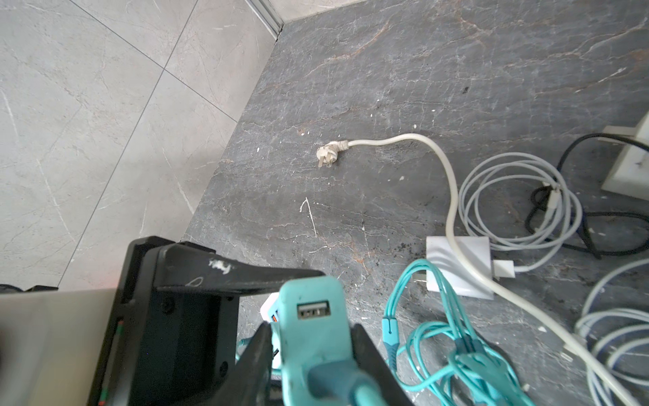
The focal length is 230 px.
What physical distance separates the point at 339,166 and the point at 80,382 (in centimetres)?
32.4

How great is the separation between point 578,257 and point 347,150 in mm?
263

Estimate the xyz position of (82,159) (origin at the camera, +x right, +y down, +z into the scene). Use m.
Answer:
(-0.501, -0.089, 0.500)

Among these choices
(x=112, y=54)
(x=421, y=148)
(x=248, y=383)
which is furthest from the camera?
(x=112, y=54)

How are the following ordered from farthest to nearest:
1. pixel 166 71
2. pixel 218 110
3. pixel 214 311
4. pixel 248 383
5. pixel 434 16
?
pixel 218 110
pixel 166 71
pixel 434 16
pixel 214 311
pixel 248 383

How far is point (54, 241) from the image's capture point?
20.21 inches

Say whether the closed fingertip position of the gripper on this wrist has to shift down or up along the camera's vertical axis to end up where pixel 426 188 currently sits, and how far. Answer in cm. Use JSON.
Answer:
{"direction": "up", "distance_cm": 6.6}

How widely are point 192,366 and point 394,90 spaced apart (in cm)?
37.3

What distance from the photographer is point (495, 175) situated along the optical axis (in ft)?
0.76

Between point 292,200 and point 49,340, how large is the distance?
32.5cm

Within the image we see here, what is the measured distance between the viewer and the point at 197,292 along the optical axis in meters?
0.11

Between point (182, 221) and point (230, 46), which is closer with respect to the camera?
point (230, 46)

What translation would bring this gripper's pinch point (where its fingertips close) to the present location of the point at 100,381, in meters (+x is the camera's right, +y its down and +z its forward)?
(-0.090, 0.022, 0.004)

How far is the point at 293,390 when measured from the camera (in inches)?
3.00

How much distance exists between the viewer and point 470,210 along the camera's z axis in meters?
0.24

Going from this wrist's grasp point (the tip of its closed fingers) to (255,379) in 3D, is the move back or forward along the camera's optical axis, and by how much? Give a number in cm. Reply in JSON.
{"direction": "back", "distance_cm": 2.7}

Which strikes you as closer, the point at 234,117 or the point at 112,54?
the point at 112,54

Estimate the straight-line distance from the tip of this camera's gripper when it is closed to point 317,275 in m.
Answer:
0.02

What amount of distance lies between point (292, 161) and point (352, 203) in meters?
0.16

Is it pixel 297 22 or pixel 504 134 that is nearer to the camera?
pixel 504 134

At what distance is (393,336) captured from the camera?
20.0 centimetres

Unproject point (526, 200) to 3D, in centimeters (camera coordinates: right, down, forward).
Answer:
(20.3, -0.2, 21.3)

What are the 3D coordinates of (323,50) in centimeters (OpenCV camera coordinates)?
(2.9, -29.4, 47.2)

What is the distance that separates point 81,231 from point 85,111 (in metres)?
0.26

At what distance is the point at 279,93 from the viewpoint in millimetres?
531

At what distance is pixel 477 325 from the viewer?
0.683ft

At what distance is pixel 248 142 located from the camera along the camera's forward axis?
0.55 metres
